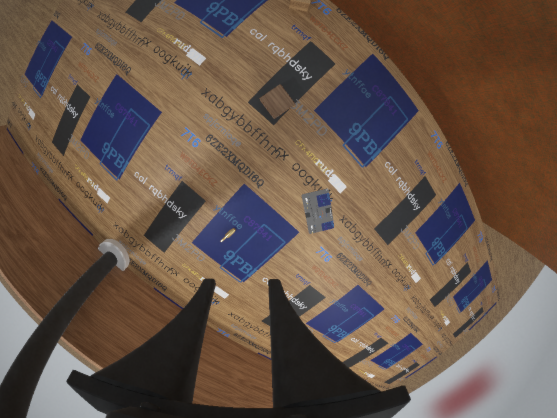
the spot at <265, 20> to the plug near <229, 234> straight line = 0.420 meters
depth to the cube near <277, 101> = 0.340 meters
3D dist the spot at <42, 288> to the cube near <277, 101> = 0.558 meters
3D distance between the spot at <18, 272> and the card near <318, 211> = 0.623 meters
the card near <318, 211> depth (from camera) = 0.450 meters
